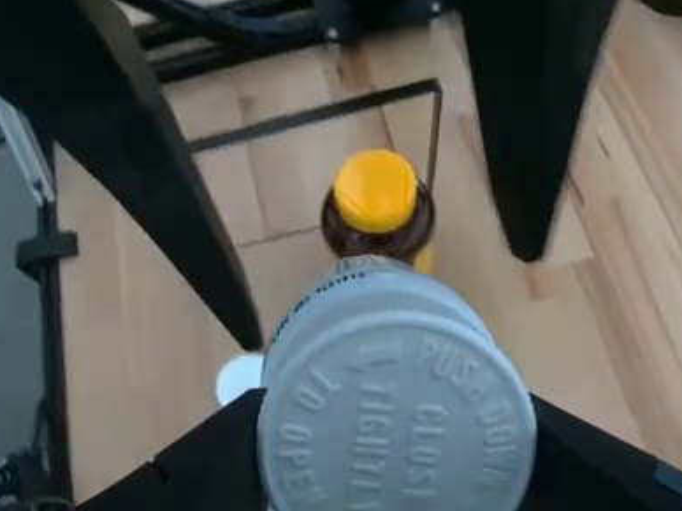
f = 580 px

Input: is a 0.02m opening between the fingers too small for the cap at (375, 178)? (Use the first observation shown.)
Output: yes
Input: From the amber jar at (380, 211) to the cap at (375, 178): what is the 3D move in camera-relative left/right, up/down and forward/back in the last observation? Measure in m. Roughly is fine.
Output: left by 0.00m, up by 0.02m and forward by 0.01m
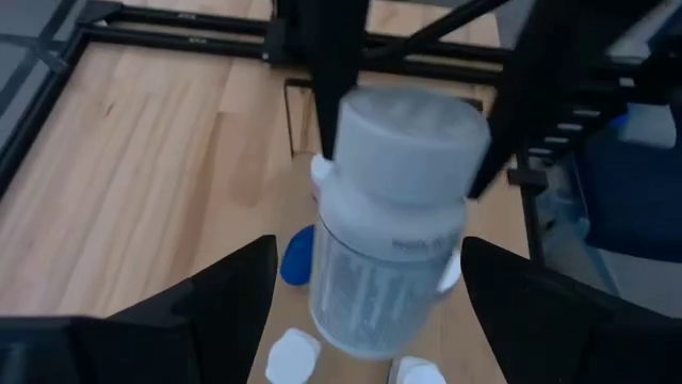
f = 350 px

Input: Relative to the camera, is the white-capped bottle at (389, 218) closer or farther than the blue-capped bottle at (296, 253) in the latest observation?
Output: closer
